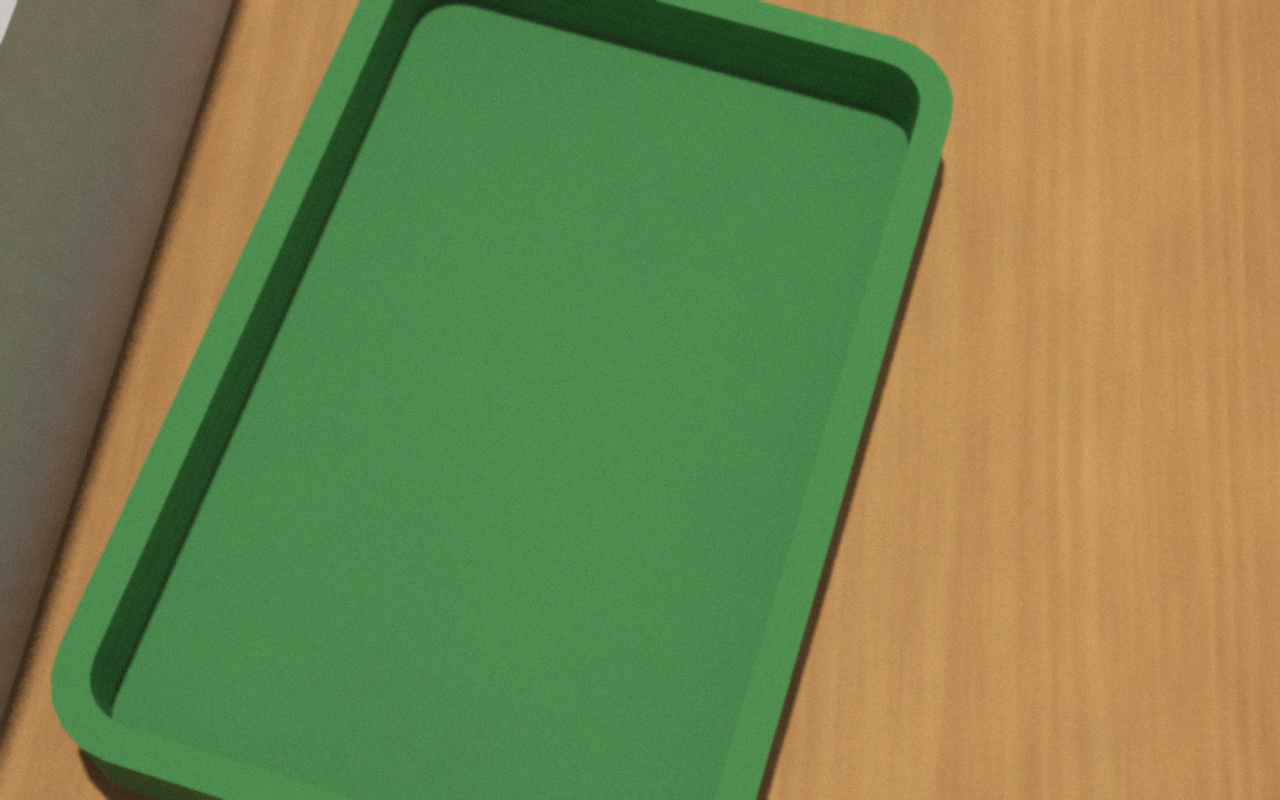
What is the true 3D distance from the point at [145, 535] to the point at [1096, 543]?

around 144 mm

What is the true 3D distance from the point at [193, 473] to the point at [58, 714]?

around 42 mm

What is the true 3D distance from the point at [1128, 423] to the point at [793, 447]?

around 55 mm

